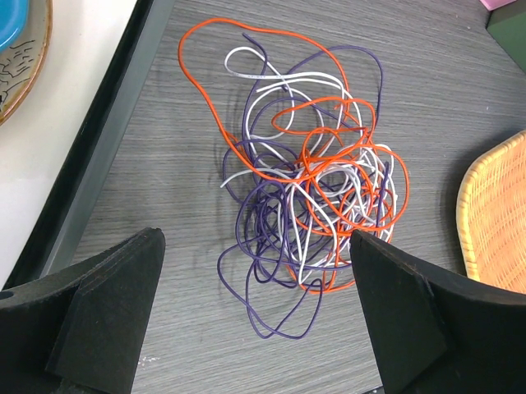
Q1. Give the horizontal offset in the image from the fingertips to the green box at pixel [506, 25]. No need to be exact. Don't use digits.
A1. right by twenty-six centimetres

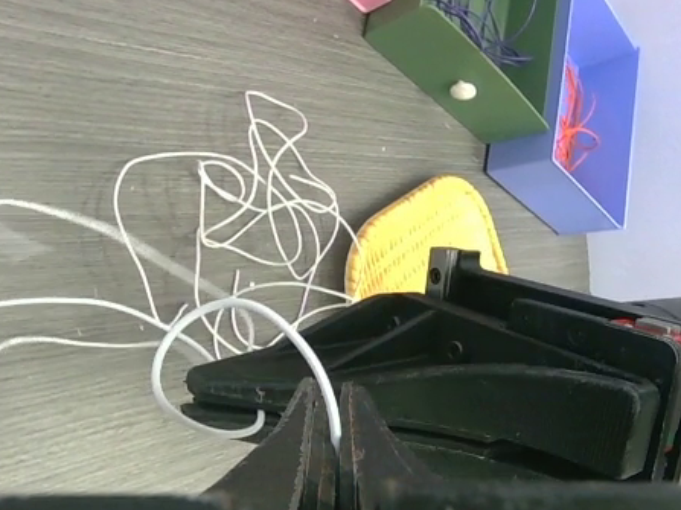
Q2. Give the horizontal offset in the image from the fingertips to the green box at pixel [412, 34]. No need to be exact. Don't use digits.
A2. right by six centimetres

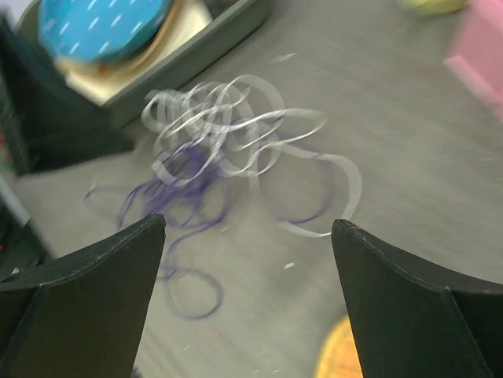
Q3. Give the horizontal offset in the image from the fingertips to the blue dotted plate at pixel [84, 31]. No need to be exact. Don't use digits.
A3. left by twenty-one centimetres

